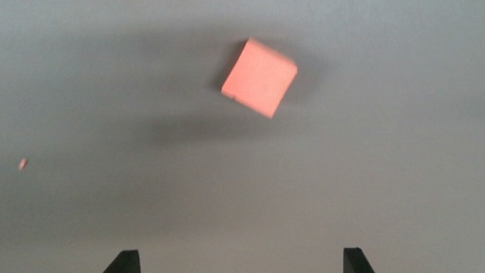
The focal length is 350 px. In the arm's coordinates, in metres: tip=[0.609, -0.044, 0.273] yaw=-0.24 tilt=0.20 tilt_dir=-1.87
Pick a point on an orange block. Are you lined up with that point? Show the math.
Orange block: pixel (261, 76)
Going straight down, the gripper lands at: (256, 106)
Offset right in the image ≈ 0.007 m
Offset up in the image ≈ 0.047 m
Image right, in the arm's axes = (cos(yaw), sin(yaw)) = (cos(-0.24), sin(-0.24)) = (0.971, -0.238)
Image up, in the arm's axes = (-sin(yaw), cos(yaw)) = (0.238, 0.971)
Move = offset right * image right + offset up * image up = 0.007 * (0.971, -0.238) + 0.047 * (0.238, 0.971) = (0.018, 0.044) m
Target = tip + move = (0.609, -0.044) + (0.018, 0.044) = (0.627, 0.000) m
Distance to move = sqrt(0.018^2 + 0.044^2) = 0.048 m
Lined up (within 0.02 m)? 0.048 >= 0.02, so no
